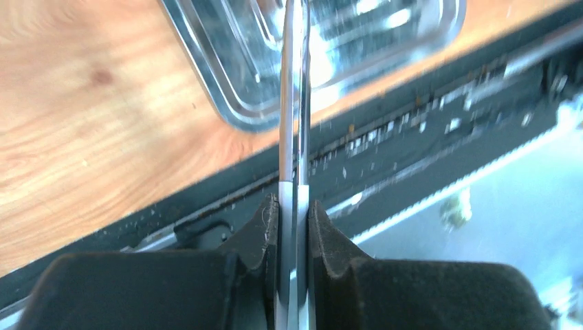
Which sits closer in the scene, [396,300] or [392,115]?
[396,300]

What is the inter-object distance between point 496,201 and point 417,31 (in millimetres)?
277

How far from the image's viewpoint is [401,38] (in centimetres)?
28.9

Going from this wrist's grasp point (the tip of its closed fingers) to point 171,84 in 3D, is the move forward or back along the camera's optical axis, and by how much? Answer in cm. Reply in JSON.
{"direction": "forward", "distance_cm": 10.0}

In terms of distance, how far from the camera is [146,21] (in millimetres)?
228

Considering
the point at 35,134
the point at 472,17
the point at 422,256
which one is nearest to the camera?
the point at 35,134

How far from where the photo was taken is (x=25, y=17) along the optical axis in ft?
0.681

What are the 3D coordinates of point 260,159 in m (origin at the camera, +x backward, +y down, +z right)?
(-0.310, -0.009, -0.037)

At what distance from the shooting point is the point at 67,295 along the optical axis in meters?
0.031

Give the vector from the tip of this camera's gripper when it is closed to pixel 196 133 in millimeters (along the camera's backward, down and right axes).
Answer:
(-121, -50, -91)

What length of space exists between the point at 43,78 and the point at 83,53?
3.5 cm

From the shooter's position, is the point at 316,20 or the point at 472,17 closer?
the point at 316,20

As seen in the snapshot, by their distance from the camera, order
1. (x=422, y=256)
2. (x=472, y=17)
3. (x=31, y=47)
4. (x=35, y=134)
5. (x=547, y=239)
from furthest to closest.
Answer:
(x=547, y=239)
(x=422, y=256)
(x=472, y=17)
(x=35, y=134)
(x=31, y=47)

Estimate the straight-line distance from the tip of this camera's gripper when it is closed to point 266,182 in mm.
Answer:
172

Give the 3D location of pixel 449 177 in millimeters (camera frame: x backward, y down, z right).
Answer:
(-374, 12, 194)

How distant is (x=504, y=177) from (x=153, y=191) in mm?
438

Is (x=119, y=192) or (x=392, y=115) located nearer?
(x=119, y=192)

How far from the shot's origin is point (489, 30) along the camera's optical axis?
12.39 inches

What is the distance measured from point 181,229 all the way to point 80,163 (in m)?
0.111

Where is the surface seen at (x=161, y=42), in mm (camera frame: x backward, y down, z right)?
(-236, -100, -108)

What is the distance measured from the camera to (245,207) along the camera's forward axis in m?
0.315

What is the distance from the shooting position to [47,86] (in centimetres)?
22.6

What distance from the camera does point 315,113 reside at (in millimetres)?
295

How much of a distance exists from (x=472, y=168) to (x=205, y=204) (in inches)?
13.07

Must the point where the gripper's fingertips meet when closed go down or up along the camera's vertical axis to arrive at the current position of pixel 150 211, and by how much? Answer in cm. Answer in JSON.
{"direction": "down", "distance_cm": 2.6}

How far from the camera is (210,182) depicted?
0.307m

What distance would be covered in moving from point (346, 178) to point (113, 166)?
0.231 meters
